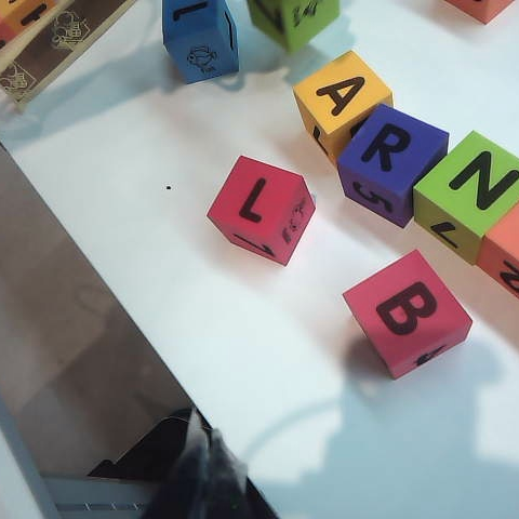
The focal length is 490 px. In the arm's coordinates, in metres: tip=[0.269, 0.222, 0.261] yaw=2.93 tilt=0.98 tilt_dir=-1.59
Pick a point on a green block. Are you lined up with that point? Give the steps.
Green block: at (475, 186)
Going straight down, the gripper lands at: (349, 465)
Error right in the picture ≈ 0.088 m
Error up in the picture ≈ 0.151 m
Picture right, in the arm's axes = (cos(yaw), sin(yaw)) = (cos(2.93), sin(2.93)) = (-0.978, 0.210)
Picture up, in the arm's axes = (-sin(yaw), cos(yaw)) = (-0.210, -0.978)
Move = error right × picture right + error up × picture up = 0.088 × (-0.978, 0.210) + 0.151 × (-0.210, -0.978) = (-0.118, -0.129) m
Goal = tip + move = (0.269, 0.222) + (-0.118, -0.129) = (0.151, 0.093) m
Distance to move = √((-0.118)² + (-0.129)²) = 0.175 m
Lined up (within 0.02 m)? 0.175 ≥ 0.02, so no
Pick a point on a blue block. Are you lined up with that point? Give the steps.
Blue block: at (395, 148)
Going straight down, the gripper lands at: (349, 465)
Error right in the picture ≈ 0.046 m
Error up in the picture ≈ 0.184 m
Picture right, in the arm's axes = (cos(yaw), sin(yaw)) = (cos(2.93), sin(2.93)) = (-0.978, 0.210)
Picture up, in the arm's axes = (-sin(yaw), cos(yaw)) = (-0.210, -0.978)
Move = error right × picture right + error up × picture up = 0.046 × (-0.978, 0.210) + 0.184 × (-0.210, -0.978) = (-0.084, -0.170) m
Goal = tip + move = (0.269, 0.222) + (-0.084, -0.170) = (0.185, 0.052) m
Distance to move = √((-0.084)² + (-0.170)²) = 0.190 m
Lined up (within 0.02 m)? 0.190 ≥ 0.02, so no
